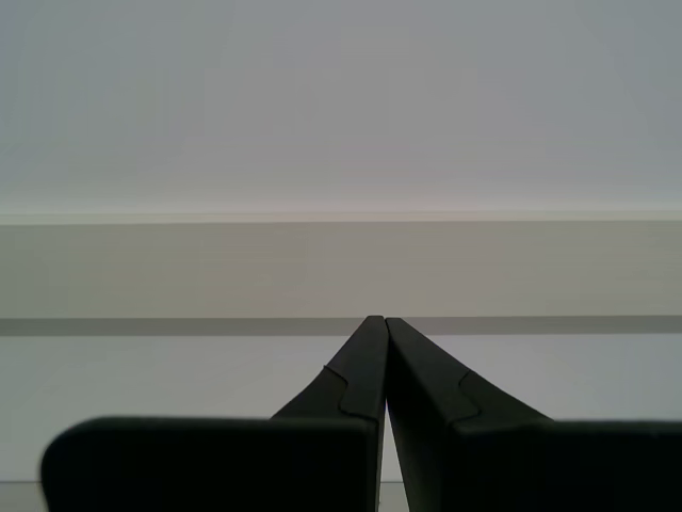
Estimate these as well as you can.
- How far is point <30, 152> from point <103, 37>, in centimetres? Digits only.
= 11
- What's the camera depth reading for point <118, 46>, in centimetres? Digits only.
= 31
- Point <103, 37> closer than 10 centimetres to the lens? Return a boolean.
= False
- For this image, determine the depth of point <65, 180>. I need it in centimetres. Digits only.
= 35
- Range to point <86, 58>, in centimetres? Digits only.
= 32
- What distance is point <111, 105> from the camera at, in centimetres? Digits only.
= 33
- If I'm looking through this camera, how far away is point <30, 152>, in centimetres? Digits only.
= 34
